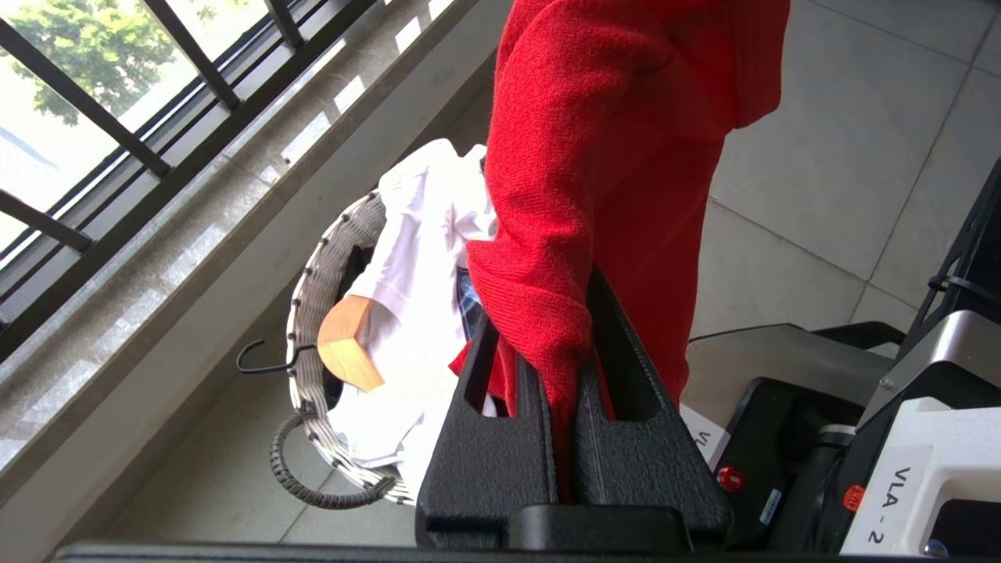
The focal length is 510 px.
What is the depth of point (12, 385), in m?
0.620
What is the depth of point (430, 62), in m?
0.871
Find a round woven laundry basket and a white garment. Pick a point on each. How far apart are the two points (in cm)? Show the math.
Round woven laundry basket: at (353, 233), depth ≈ 64.5 cm
White garment: at (387, 421), depth ≈ 53.8 cm
Gap in the image plane ≈ 22.2 cm
Depth gap = 64.5 - 53.8 = 10.7 cm
Straight-line distance = √(gap in the image plane² + depth gap²) = √(22.2² + 10.7²) = 24.6 cm
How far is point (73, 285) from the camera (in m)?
0.625
